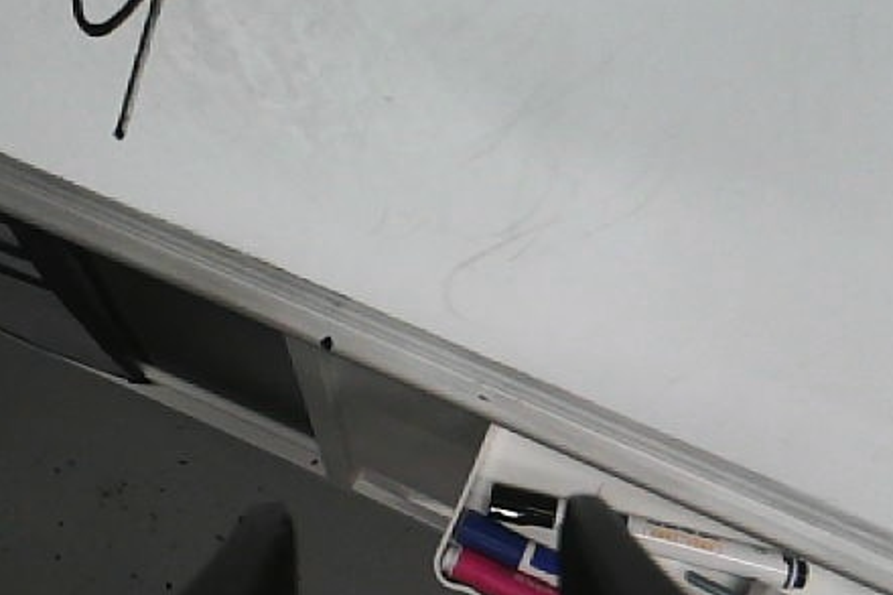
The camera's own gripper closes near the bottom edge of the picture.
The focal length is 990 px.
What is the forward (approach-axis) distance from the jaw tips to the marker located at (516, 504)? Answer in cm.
The forward offset of the marker located at (516, 504) from the gripper's fingertips along the tool axis is 29.2 cm.
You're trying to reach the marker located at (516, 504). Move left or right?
The marker located at (516, 504) lies to the gripper's right.
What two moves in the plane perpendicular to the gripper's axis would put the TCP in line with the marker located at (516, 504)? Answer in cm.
In gripper coordinates, pointing the fingers straight at the marker located at (516, 504) calls for a shift of 4.4 cm right and 17.6 cm down.
